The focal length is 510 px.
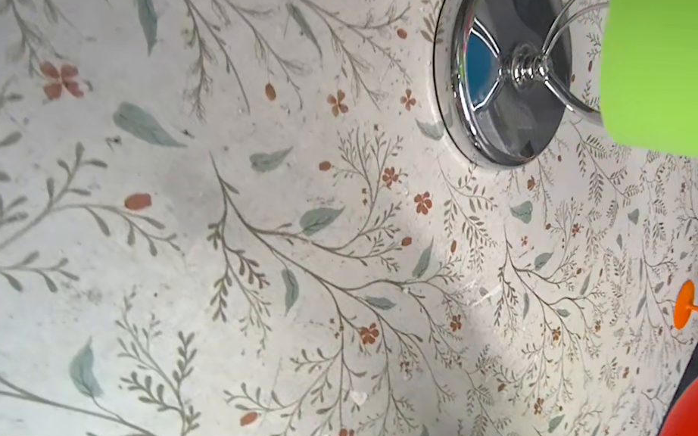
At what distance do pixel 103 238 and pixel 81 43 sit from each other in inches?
3.11

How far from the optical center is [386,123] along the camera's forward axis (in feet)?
1.136

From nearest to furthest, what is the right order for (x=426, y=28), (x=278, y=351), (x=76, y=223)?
1. (x=76, y=223)
2. (x=278, y=351)
3. (x=426, y=28)

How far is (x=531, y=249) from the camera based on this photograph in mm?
455

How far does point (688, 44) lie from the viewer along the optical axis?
14.7cm

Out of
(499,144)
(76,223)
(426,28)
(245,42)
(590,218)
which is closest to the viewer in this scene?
(76,223)

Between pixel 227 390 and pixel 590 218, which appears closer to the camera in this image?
pixel 227 390

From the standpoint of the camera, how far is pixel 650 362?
0.660 metres

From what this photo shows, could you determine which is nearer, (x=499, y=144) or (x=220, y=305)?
(x=220, y=305)

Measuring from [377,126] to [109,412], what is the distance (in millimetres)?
209

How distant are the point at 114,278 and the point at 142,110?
0.075 m

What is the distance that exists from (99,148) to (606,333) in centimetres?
54.4

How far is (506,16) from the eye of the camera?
36.3 cm

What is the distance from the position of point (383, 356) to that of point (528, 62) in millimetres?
231

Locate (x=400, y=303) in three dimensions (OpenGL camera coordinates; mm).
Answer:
(40, -59, -374)

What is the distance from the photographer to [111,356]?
27.7 cm

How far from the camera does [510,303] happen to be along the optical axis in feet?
1.476

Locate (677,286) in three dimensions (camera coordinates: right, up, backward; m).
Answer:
(0.497, -0.095, -0.678)

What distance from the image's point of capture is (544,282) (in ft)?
1.557

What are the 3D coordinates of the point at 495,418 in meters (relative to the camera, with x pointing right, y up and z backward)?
(0.142, -0.182, -0.463)

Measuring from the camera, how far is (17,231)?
0.826ft

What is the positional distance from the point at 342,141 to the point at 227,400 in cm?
15.8

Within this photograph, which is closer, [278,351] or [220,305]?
[220,305]
